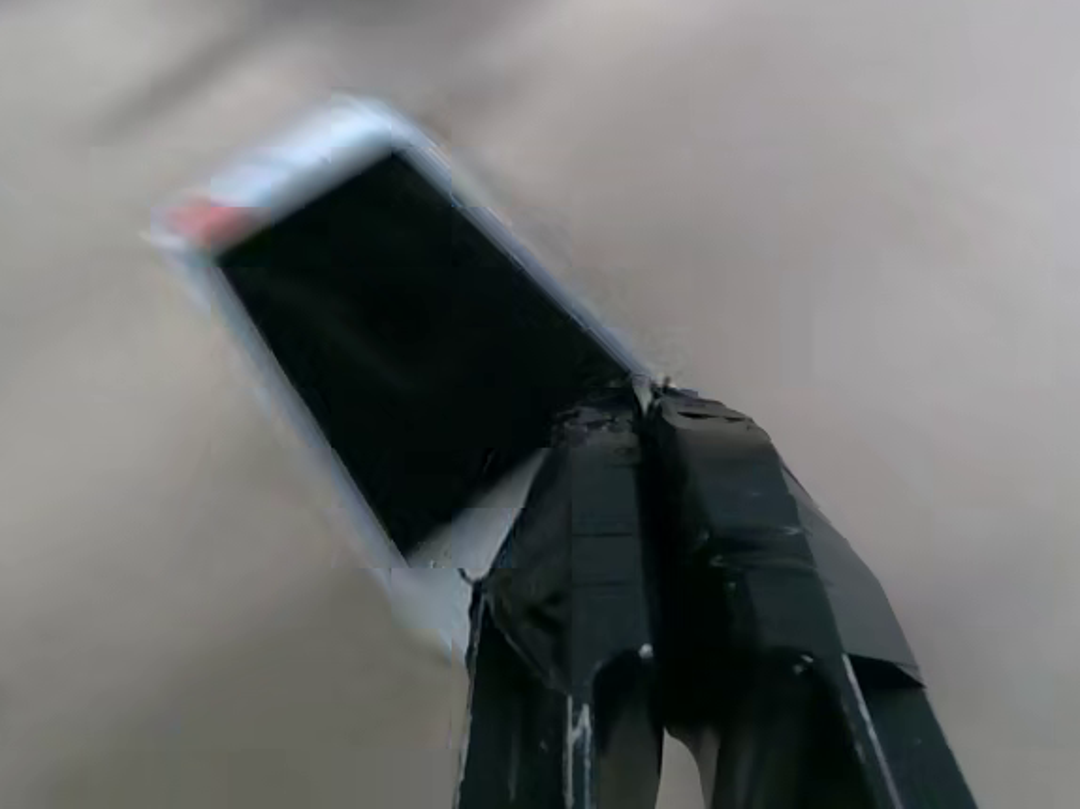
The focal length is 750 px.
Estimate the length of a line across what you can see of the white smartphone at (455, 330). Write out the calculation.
Actual size ≈ 5.7 cm
Endpoints: (302, 435), (543, 271)
Size in the image = sqrt((543 - 302)^2 + (435 - 271)^2) = 292 px
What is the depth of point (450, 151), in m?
0.174
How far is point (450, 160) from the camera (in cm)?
17.3
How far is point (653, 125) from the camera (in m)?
0.172
